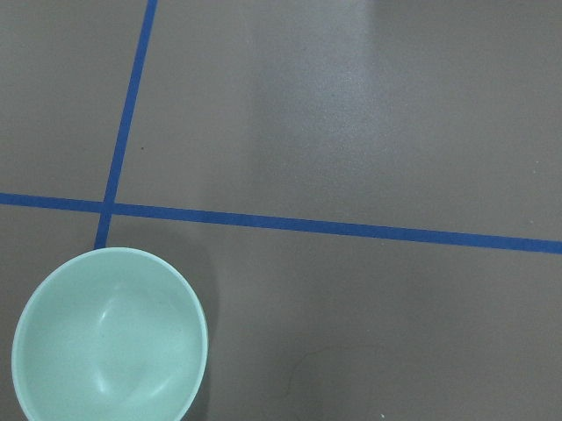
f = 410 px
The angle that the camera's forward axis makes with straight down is 13 degrees.
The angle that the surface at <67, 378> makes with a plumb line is 38 degrees.
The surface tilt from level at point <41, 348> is 59 degrees.
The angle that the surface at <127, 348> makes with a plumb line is 88 degrees.
